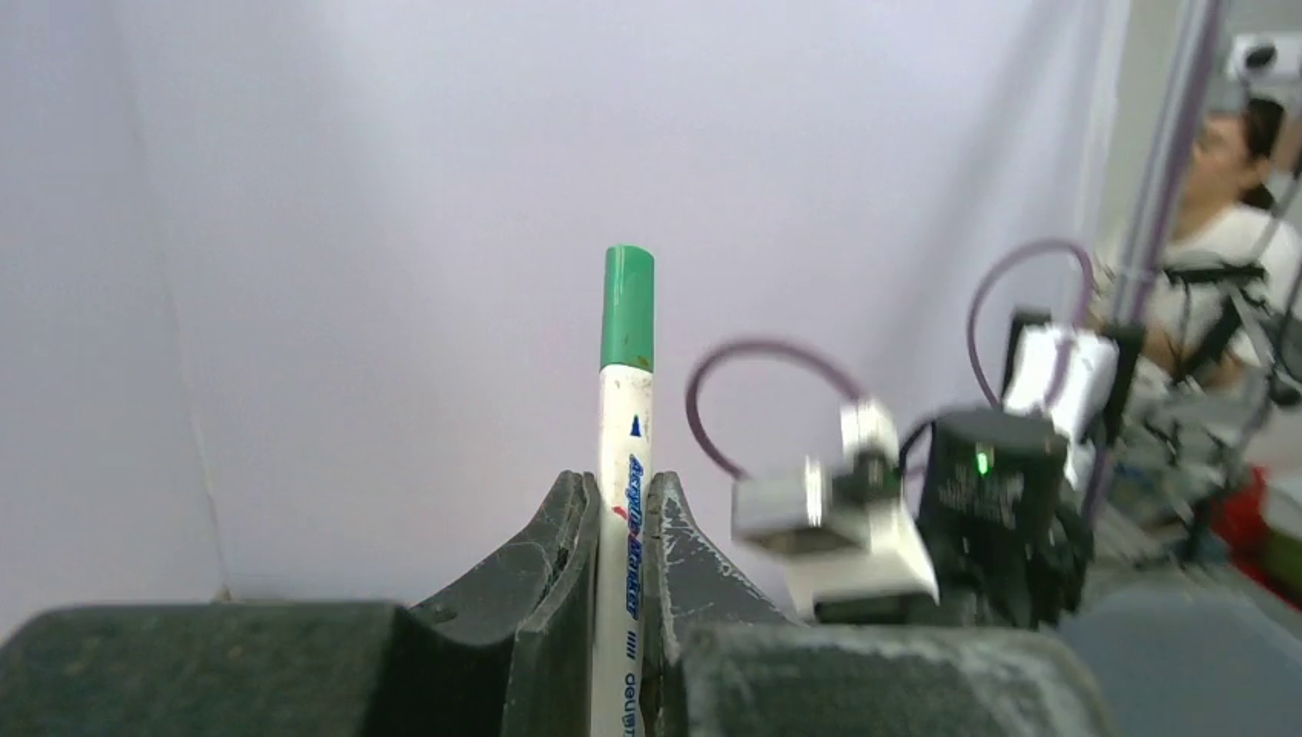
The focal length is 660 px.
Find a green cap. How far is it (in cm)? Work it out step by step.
Pixel: (630, 264)
Opposite edges: (604, 308), (653, 308)
Size in pixels = 653 - 604 = 49 px
Real size ≈ 1.1 cm
Distance = focal length * real size / size in pixels = 660 * 1.1 / 49 = 14.8 cm
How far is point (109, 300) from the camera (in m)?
0.630
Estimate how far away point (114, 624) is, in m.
0.034
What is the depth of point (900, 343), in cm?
75.5
